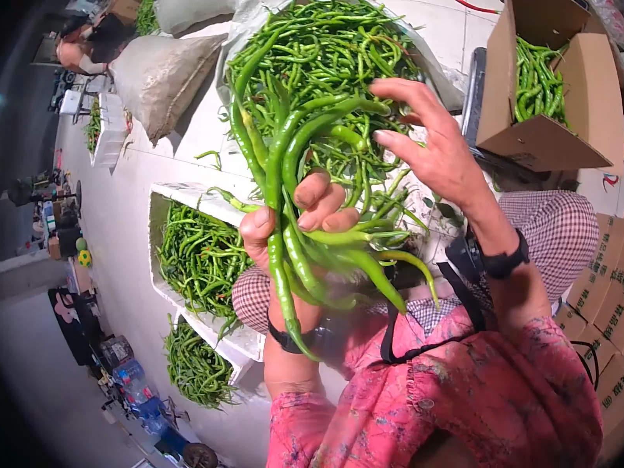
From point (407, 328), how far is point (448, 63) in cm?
74.6

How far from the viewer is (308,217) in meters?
0.18

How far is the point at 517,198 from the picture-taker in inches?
14.21

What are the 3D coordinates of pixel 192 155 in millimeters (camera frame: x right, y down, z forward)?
(-538, -333, 924)

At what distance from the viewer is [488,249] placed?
0.21m

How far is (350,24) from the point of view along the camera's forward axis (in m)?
0.45

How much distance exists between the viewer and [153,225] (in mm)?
780

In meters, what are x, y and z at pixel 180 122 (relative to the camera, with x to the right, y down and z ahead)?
(-0.663, -0.526, 0.955)

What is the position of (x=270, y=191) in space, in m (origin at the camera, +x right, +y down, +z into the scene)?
(-0.033, -0.034, 0.188)

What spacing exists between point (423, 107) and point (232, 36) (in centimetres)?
79.6

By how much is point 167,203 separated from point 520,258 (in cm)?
102.9

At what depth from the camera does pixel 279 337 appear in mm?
278

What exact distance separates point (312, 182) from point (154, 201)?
2.697 feet

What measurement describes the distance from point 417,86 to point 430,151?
0.07 metres

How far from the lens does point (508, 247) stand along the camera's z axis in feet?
0.63

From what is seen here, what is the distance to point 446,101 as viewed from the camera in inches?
19.02

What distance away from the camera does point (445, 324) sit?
31.5cm
